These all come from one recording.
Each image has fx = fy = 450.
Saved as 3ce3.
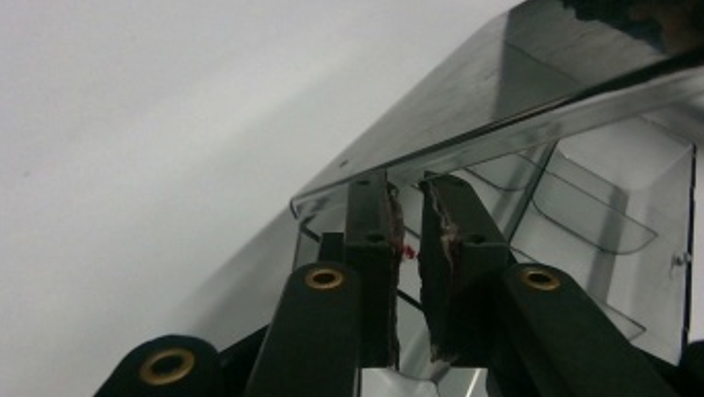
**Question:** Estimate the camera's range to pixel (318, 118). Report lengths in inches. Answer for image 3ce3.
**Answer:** 9.5 inches

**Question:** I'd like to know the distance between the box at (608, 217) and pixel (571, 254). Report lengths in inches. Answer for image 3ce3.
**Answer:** 1.7 inches

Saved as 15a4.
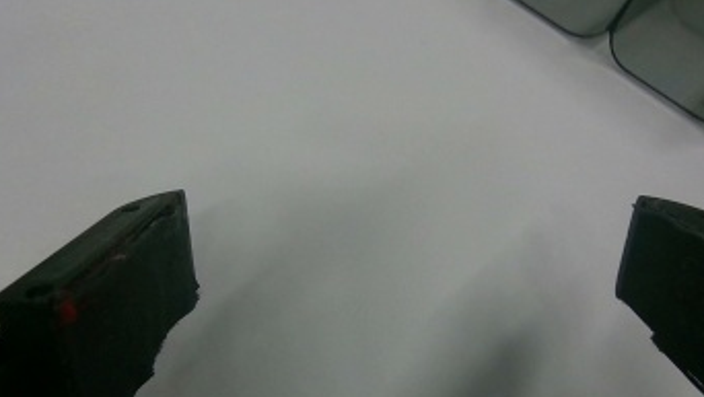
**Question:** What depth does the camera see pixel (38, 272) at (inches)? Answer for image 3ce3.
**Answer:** 6.2 inches

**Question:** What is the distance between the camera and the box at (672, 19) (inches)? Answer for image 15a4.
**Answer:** 7.9 inches

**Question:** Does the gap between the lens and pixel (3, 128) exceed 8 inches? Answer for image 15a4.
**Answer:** nope

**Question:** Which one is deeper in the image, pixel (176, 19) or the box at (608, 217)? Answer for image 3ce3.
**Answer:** pixel (176, 19)

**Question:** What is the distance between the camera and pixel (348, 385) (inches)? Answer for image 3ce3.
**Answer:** 2.1 inches

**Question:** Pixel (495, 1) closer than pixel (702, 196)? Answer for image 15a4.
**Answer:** nope

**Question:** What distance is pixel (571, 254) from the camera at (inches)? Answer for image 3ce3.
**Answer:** 8.4 inches

